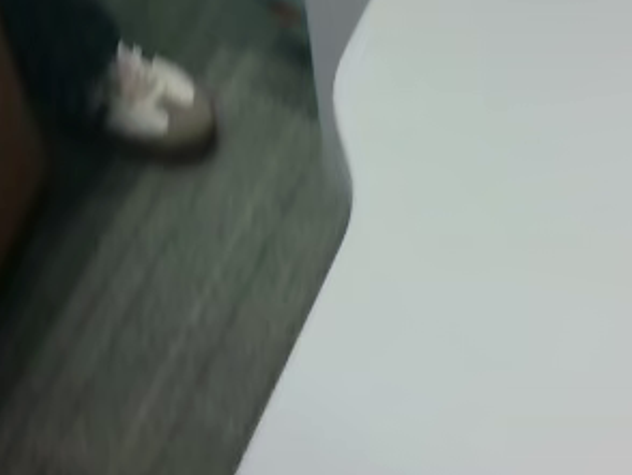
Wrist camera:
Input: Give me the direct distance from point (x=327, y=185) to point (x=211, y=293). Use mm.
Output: 164 mm
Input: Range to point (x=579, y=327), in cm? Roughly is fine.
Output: 33 cm
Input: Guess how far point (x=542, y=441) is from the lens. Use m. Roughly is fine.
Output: 0.32 m
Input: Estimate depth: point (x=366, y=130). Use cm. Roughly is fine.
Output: 38 cm
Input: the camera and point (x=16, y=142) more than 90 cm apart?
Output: yep
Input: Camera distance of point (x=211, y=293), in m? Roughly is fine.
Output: 1.22 m
